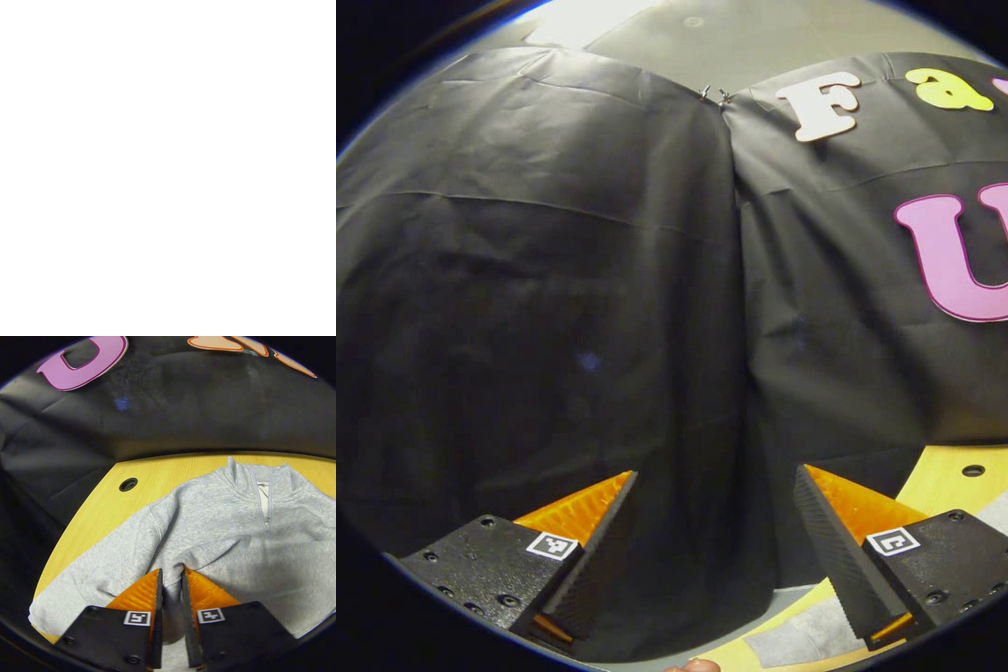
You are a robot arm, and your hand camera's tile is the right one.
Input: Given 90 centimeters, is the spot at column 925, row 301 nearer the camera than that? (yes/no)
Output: Yes.
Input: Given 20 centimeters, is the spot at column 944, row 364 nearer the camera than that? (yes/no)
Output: No.
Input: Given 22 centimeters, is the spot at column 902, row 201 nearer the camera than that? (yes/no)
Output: No.
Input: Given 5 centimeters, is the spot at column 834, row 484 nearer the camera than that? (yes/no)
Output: No.
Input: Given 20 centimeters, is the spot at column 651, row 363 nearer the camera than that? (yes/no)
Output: No.
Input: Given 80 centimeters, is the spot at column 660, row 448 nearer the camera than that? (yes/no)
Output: Yes.
